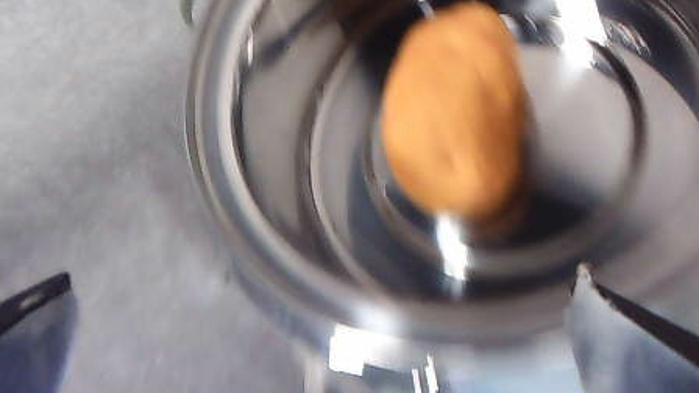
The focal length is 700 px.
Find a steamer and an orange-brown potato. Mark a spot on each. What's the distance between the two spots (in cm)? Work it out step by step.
Steamer: pixel (234, 175), depth ≈ 29.3 cm
Orange-brown potato: pixel (453, 113), depth ≈ 28.4 cm
Difference across the image ≈ 9.3 cm
Depth difference = 29.3 - 28.4 = 0.9 cm
Straight-line distance = √(difference across the image² + depth difference²) = √(9.3² + 0.9²) = 9.3 cm
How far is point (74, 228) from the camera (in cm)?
47.7
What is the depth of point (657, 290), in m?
0.20
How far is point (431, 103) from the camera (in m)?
0.29
